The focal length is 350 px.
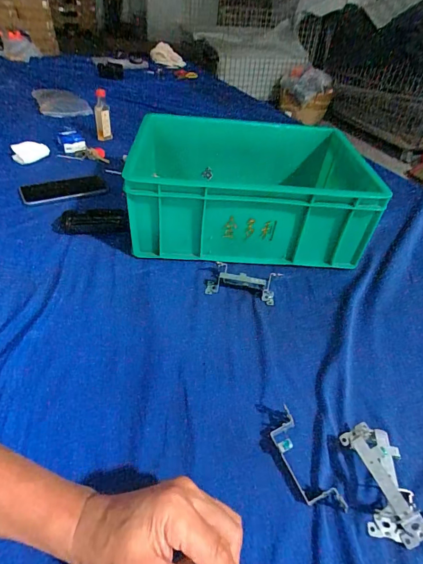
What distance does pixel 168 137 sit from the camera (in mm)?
742

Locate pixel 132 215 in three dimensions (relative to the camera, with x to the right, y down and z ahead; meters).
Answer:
(-0.120, -0.102, 0.537)

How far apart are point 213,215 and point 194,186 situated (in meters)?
0.061

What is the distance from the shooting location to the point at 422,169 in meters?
2.477

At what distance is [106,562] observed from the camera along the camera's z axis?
0.770 ft

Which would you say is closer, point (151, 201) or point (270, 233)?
point (151, 201)

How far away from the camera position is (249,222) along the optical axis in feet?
1.823

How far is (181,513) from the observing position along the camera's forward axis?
0.237 m

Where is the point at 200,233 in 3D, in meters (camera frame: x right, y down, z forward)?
(-0.018, -0.079, 0.567)

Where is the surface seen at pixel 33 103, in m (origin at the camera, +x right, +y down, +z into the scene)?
(-0.540, -0.542, 1.063)

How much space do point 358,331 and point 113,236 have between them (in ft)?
1.394

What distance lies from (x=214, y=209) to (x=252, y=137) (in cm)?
30.9

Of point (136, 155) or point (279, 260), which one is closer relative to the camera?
point (279, 260)

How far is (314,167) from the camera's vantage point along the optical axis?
0.783 m

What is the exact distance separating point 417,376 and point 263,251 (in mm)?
285

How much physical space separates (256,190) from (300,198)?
0.068 metres

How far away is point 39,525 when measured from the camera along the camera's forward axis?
0.850ft

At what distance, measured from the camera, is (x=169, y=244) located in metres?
0.577

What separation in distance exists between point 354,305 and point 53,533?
470mm

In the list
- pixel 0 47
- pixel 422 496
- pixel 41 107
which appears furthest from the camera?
pixel 0 47

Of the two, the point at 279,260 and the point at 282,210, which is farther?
the point at 279,260

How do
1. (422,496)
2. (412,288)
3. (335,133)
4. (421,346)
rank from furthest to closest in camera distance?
(335,133), (412,288), (421,346), (422,496)

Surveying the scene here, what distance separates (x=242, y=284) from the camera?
1.800ft
